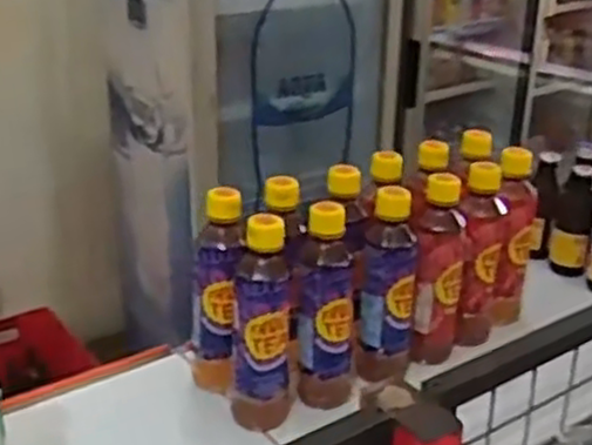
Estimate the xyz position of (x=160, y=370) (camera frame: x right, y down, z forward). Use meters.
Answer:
(-0.140, 0.152, 0.863)

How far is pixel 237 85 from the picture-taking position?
183.1 cm

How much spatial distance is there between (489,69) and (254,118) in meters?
0.91

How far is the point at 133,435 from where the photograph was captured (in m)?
0.77

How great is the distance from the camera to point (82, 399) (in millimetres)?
820

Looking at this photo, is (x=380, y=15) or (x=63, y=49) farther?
(x=63, y=49)

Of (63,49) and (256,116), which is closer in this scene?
(256,116)

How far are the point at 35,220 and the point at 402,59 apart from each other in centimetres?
127.2

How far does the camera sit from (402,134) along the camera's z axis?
212.6 centimetres

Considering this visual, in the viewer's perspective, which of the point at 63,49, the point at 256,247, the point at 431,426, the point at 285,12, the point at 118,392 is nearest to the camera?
the point at 431,426

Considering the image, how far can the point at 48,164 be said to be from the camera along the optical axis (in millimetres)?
2563

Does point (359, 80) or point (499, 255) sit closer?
point (499, 255)

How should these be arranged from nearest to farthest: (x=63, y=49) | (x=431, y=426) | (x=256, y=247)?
(x=431, y=426) < (x=256, y=247) < (x=63, y=49)

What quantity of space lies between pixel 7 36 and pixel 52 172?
1.368 feet

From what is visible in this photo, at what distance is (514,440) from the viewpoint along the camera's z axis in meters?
0.73

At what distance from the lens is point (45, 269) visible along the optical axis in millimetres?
2640

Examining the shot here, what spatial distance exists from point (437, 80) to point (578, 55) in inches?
28.42

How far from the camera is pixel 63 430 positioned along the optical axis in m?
0.77

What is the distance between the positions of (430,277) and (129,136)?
1419 millimetres

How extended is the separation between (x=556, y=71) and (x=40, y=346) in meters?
1.78

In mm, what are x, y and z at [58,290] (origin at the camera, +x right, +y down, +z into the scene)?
(-750, 214, 2649)

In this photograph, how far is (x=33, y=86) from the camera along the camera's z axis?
8.131 ft

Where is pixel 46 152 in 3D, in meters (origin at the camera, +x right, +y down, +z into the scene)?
(-0.757, -0.213, 2.549)
